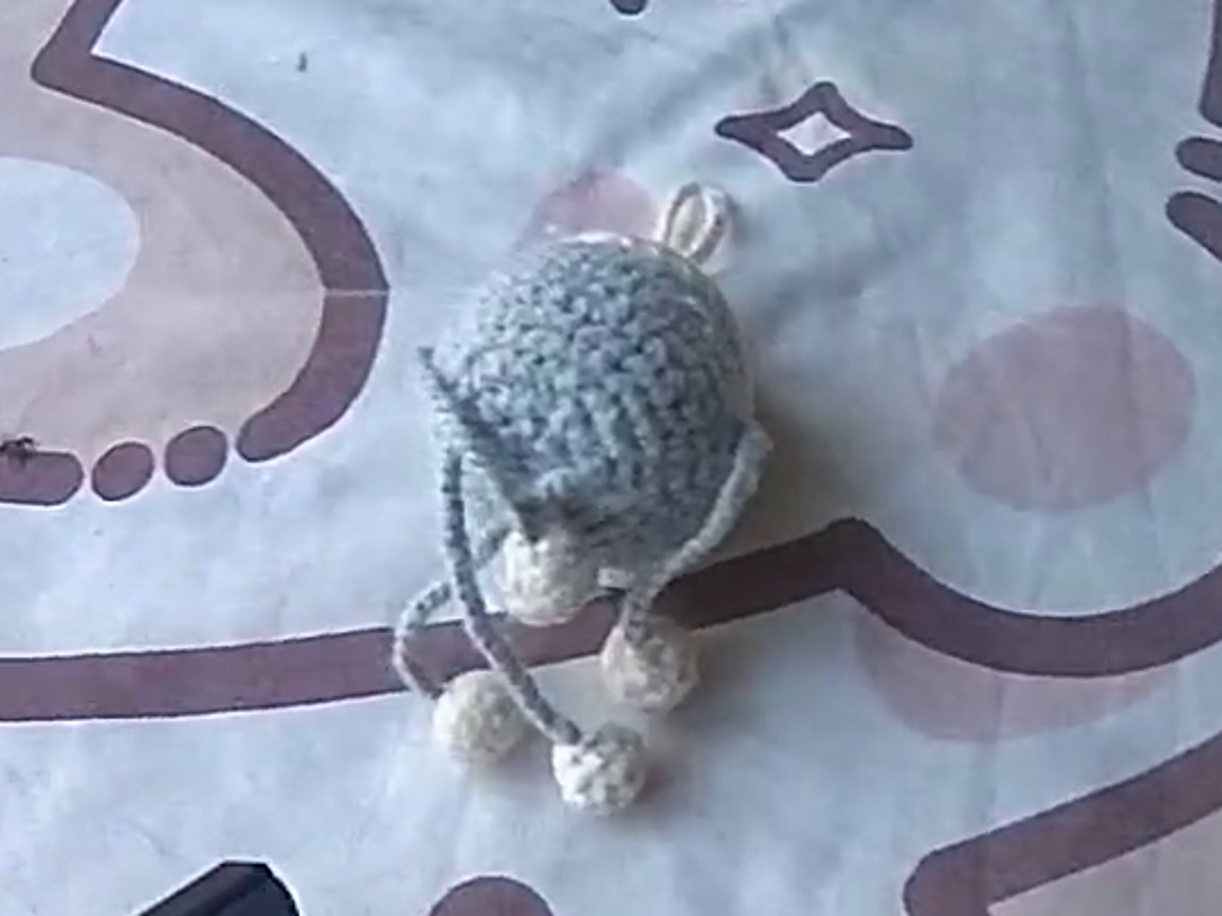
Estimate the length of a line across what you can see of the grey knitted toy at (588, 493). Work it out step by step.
Real span ~ 4.5 cm
Edge pixels: (441, 480), (744, 507)
Span in pixels = sqrt((744 - 441)**2 + (507 - 480)**2) = 304 px
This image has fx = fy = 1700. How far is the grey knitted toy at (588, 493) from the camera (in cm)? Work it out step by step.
Depth = focal length * real span / span in pixels = 1700 * 4.5 / 304 = 25.2 cm
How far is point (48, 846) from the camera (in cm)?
25.3
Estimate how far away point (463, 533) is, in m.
0.244
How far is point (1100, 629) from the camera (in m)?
0.286
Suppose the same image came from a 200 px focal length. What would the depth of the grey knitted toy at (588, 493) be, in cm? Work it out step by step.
Depth = focal length * real span / span in pixels = 200 * 4.5 / 304 = 3.0 cm
